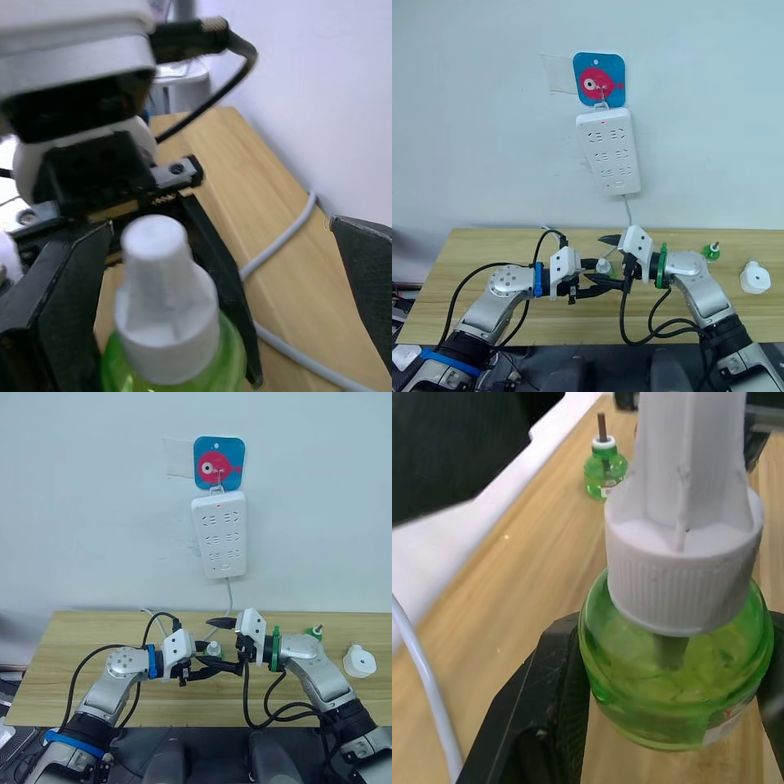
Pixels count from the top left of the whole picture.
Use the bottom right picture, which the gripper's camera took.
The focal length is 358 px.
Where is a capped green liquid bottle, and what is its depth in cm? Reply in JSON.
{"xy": [674, 672], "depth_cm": 6.5}
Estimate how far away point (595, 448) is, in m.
0.316
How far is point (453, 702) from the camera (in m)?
0.203
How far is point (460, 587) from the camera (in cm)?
25.6
